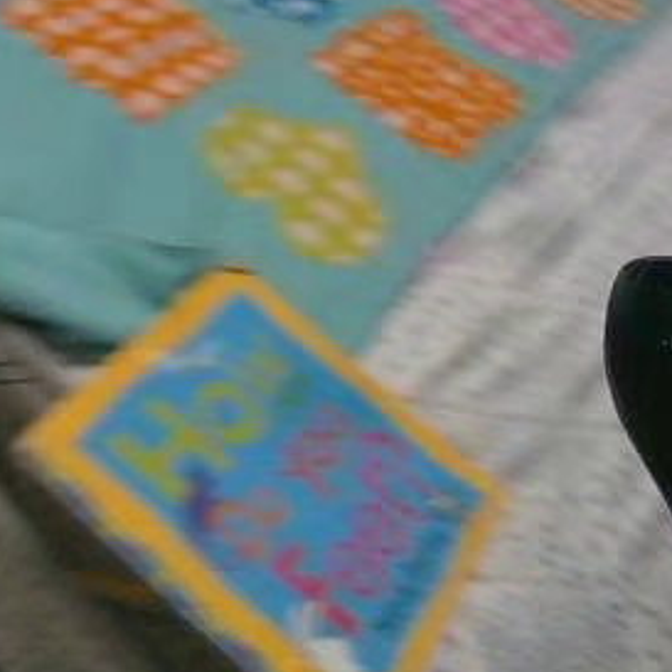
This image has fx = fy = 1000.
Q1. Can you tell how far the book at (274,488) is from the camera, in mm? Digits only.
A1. 440

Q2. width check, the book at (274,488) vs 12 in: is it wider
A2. no

